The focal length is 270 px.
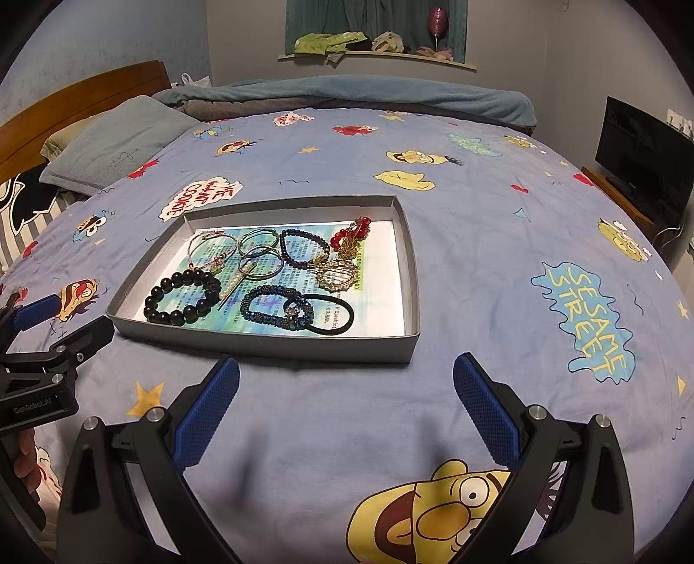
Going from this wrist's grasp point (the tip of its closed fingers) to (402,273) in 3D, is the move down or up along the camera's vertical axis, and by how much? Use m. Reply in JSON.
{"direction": "up", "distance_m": 0.047}

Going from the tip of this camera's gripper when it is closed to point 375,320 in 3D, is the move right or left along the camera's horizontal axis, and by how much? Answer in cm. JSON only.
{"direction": "right", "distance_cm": 2.5}

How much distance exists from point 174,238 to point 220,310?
0.532 ft

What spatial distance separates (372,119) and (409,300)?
81.1cm

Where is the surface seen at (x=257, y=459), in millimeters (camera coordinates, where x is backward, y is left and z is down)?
(-137, 54, 111)

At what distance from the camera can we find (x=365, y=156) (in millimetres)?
499

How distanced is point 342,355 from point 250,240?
0.198 meters

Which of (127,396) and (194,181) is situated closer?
(127,396)

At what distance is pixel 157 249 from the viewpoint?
0.905ft

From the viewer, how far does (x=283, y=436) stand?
0.147m

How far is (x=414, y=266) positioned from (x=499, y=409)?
144mm

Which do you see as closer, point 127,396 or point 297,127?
point 127,396

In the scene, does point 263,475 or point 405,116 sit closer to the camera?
point 263,475

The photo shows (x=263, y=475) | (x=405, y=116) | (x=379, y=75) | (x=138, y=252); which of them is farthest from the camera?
(x=379, y=75)

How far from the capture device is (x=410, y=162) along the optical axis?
0.467 m

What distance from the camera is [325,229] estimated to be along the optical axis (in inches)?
12.10

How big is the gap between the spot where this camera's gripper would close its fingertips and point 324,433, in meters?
0.059

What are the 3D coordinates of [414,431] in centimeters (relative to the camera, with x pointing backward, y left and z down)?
(-14.0, -4.3, 8.9)

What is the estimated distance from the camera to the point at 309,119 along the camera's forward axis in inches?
31.33

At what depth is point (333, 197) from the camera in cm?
29.9

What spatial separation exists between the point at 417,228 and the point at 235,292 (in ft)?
0.698

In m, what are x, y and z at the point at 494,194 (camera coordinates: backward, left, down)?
(-0.375, -0.252, -0.151)

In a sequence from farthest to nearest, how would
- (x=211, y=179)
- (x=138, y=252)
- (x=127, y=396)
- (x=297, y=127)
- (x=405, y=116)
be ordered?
(x=405, y=116), (x=297, y=127), (x=211, y=179), (x=138, y=252), (x=127, y=396)

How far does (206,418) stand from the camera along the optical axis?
0.075 metres

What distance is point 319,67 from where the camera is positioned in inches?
63.95

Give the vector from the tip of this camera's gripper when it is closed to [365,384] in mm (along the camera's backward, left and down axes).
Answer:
(-42, -14, 30)

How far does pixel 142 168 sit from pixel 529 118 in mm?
1462
